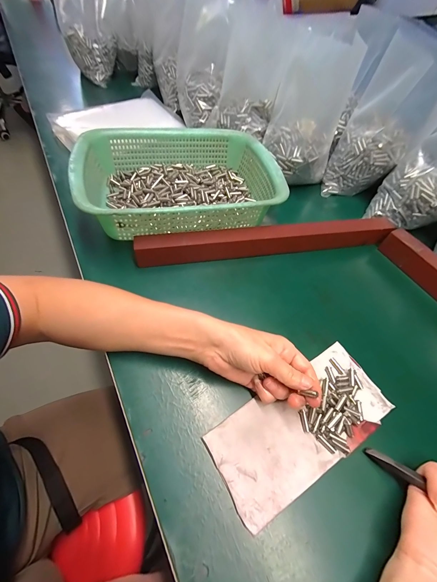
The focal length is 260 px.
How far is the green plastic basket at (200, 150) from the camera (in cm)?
40.4
